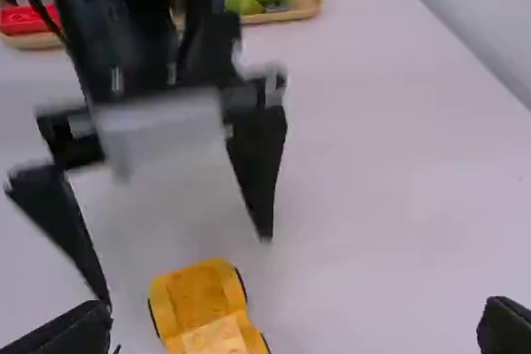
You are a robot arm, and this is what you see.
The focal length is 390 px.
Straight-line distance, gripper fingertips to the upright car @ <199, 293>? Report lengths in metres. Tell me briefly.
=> Distance from the claw tips to the upright car @ <199, 293> is estimated at 0.170 m.
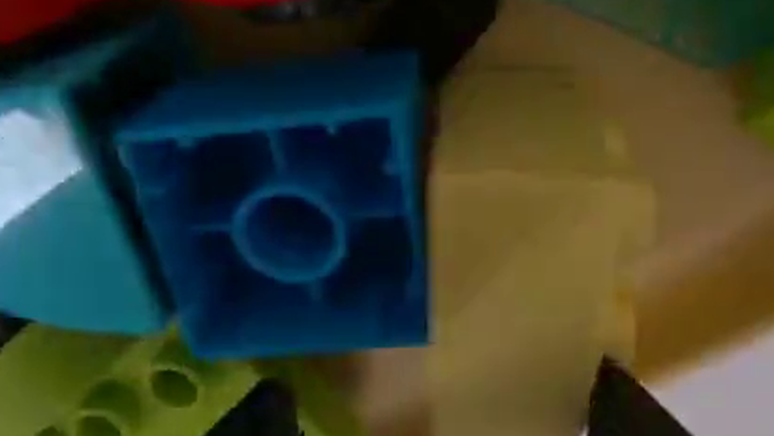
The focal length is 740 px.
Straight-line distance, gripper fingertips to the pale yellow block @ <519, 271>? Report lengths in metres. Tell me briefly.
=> Distance from the claw tips to the pale yellow block @ <519, 271> is estimated at 0.026 m.
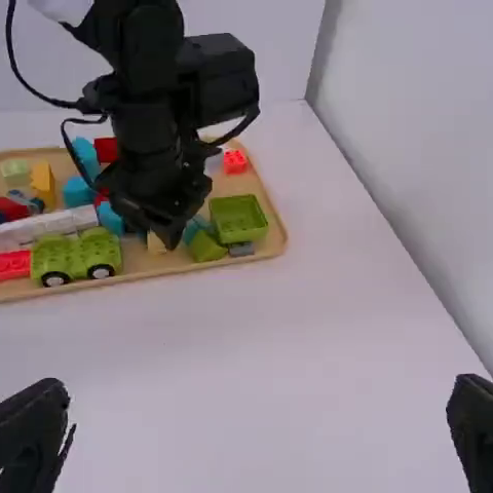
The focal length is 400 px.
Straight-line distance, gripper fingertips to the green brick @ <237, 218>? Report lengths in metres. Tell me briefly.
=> Distance from the claw tips to the green brick @ <237, 218> is estimated at 0.426 m.
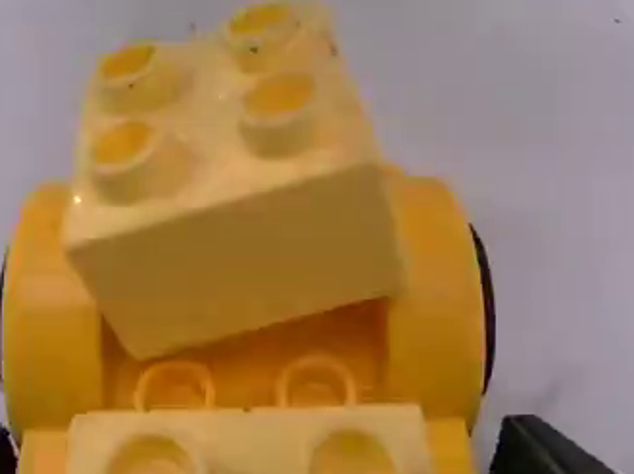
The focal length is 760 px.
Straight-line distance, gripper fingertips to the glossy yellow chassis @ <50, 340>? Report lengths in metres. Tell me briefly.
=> Distance from the claw tips to the glossy yellow chassis @ <50, 340> is estimated at 0.032 m.
